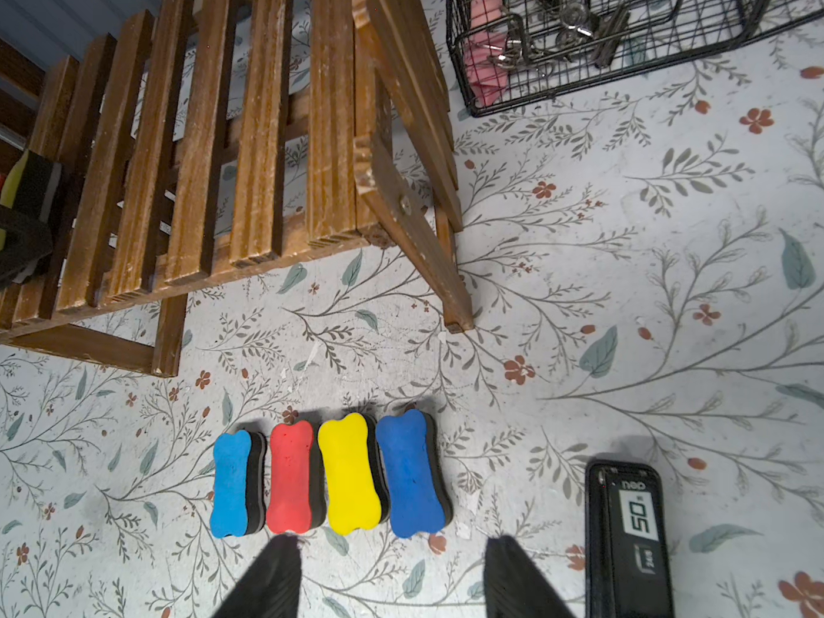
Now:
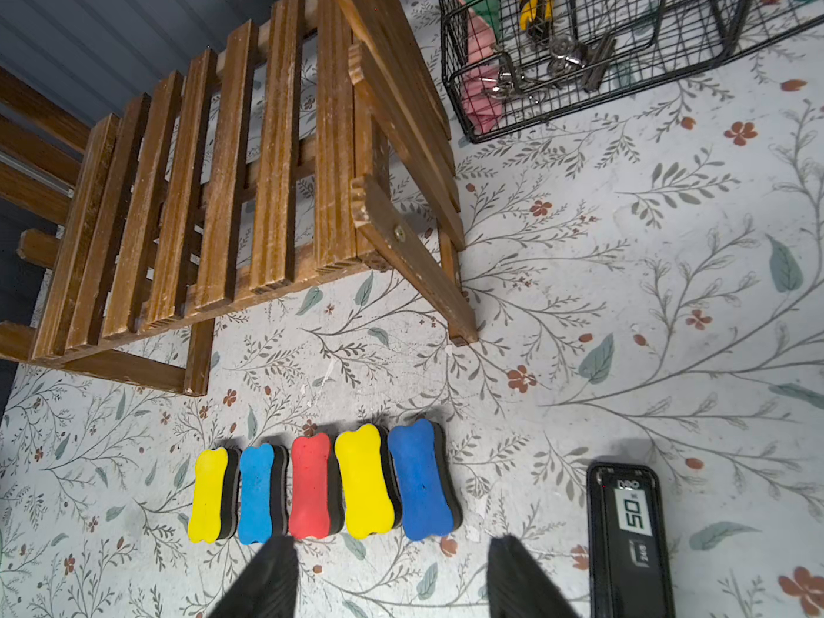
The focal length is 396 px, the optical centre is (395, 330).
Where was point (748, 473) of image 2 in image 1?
[751, 475]
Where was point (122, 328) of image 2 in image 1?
[80, 302]
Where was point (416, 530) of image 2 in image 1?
[403, 525]
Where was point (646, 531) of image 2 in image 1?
[652, 536]
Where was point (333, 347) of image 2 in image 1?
[317, 330]
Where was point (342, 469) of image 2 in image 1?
[325, 460]
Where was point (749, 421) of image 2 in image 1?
[755, 421]
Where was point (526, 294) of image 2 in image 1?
[526, 281]
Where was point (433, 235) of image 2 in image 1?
[429, 213]
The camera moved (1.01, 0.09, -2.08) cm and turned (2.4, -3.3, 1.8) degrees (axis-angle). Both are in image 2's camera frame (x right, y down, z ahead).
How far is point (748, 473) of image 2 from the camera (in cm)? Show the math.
In image 1: (751, 475)
Lens distortion: small, but non-square pixels can throw off triangulation
Depth: about 21.4 cm
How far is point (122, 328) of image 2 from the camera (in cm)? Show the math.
In image 1: (80, 302)
Lens distortion: small
Without the rotation = (80, 302) rotated by (-2.4, 3.3, -1.8) degrees = (116, 329)
Parallax in x = 116 - 122 = -6 px, too small to triangulate
Depth: about 24.9 cm
